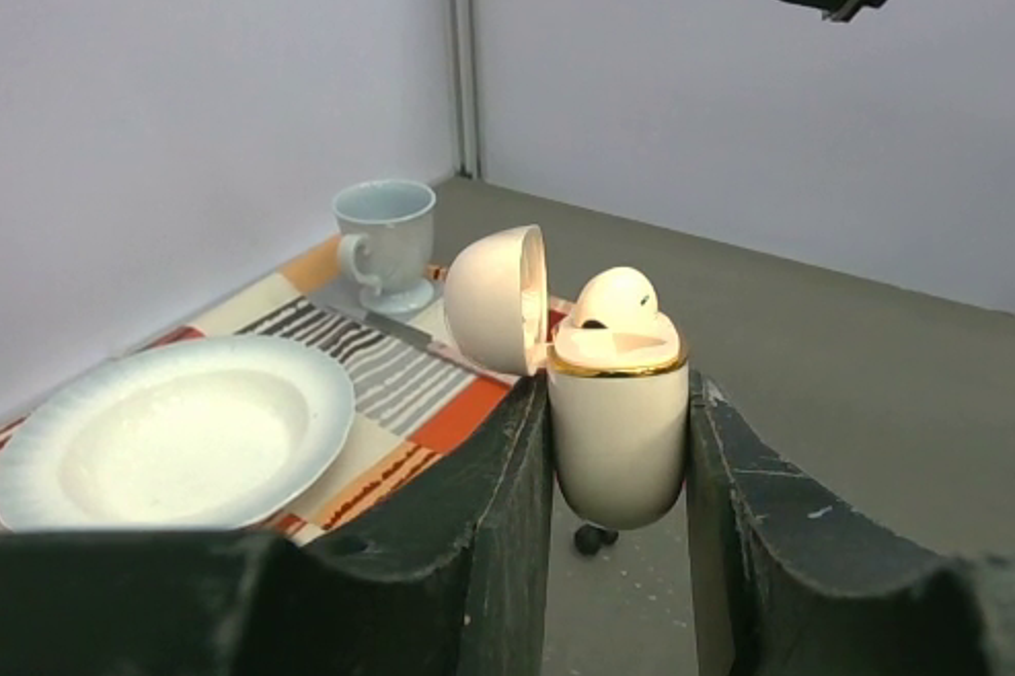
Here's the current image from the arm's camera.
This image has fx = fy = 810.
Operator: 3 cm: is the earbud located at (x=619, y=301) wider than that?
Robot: no
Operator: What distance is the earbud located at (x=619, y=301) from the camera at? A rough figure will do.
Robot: That's 13 cm.
